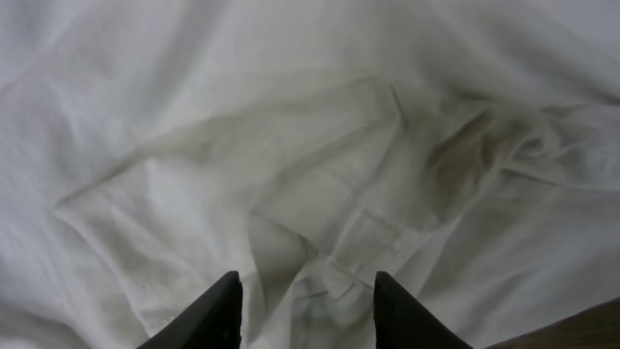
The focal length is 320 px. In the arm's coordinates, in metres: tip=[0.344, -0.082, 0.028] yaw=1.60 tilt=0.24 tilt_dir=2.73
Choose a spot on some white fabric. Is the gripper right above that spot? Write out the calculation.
White fabric: at (304, 143)
Where the gripper would land: (298, 231)
Offset right in the image ≈ 0.002 m
Offset up in the image ≈ 0.037 m
Image right, in the arm's axes = (cos(yaw), sin(yaw)) = (cos(1.60), sin(1.60)) = (-0.029, 1.000)
Image up, in the arm's axes = (-sin(yaw), cos(yaw)) = (-1.000, -0.029)
Move = offset right · image right + offset up · image up = 0.002 · (-0.029, 1.000) + 0.037 · (-1.000, -0.029) = (-0.037, 0.001) m
Goal = tip + move = (0.344, -0.082) + (-0.037, 0.001) = (0.307, -0.081) m
Distance to move = √((-0.037)² + 0.001²) = 0.037 m
Lined up (within 0.02 m)? 0.037 ≥ 0.02, so no
